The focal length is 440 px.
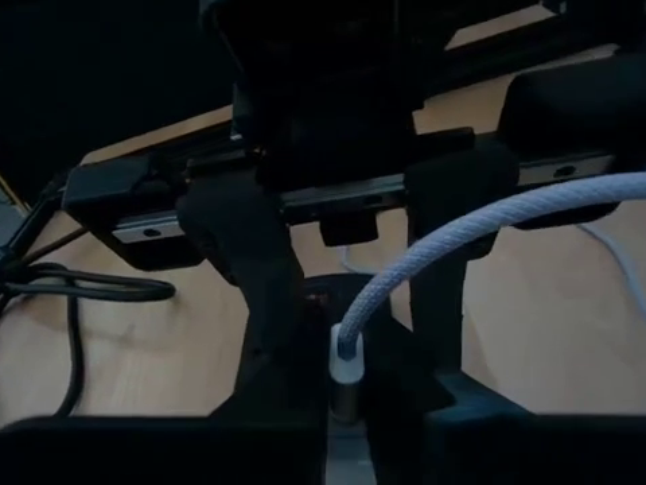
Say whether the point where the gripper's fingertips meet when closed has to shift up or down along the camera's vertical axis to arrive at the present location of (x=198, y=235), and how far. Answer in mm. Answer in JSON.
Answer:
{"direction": "up", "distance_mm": 22}

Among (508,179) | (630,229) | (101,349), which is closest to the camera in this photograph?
(508,179)

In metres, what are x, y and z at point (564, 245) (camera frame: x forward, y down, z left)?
(0.299, 0.002, -0.160)

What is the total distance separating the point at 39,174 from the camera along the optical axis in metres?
1.178

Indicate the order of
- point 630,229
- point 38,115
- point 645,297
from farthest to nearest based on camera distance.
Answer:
point 38,115
point 630,229
point 645,297

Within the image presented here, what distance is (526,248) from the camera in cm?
30.5

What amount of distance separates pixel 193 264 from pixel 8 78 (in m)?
1.156

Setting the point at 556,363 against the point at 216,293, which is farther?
the point at 216,293

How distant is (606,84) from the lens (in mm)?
131

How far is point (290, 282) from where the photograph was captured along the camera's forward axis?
13.3 cm

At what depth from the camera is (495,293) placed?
286mm

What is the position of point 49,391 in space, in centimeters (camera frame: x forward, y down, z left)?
(32.4, 11.7, 21.4)

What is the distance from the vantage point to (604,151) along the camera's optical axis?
141 mm

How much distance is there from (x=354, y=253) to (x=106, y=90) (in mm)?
931

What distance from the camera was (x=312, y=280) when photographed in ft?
1.068

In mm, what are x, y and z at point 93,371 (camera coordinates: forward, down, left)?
(328, 101, 180)

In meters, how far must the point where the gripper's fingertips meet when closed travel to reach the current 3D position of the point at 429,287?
0.035

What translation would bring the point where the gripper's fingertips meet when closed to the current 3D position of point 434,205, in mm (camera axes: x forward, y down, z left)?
(27, -31, -31)

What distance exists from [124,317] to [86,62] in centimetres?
85.6

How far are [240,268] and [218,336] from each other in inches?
7.98

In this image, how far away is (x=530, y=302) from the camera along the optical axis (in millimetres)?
274

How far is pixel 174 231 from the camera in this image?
0.529 ft

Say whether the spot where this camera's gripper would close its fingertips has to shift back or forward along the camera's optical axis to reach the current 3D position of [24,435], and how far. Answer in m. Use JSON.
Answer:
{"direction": "back", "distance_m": 0.077}

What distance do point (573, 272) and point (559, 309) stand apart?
32 mm

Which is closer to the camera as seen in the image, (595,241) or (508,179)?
(508,179)

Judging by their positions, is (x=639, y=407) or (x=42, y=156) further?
(x=42, y=156)

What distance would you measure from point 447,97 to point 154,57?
735 millimetres
